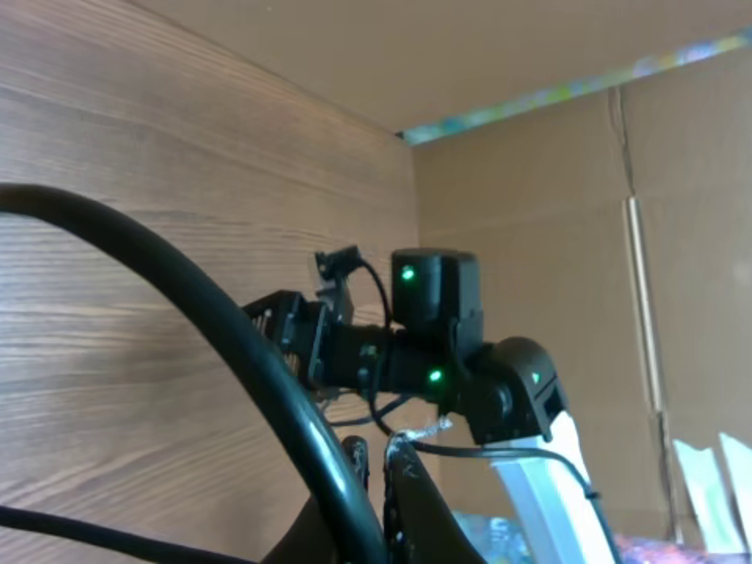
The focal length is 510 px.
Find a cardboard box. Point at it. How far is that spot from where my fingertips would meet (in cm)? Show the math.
Where the fingertips would meet: at (378, 463), depth: about 9.5 cm
Cardboard box: at (732, 141), depth: about 82.5 cm
Forward = object depth - fingertip depth = 82.5 - 9.5 = 73.0 cm
Right of the fingertips: about 57.1 cm
Down from the fingertips: about -26.5 cm
Straight-line distance = sqrt(forward^2 + right^2 + down^2) = sqrt(73.0^2 + 57.1^2 + (-26.5)^2) = 96.4 cm
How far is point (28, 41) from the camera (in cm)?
52.0
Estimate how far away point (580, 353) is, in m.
0.956
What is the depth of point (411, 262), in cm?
41.2
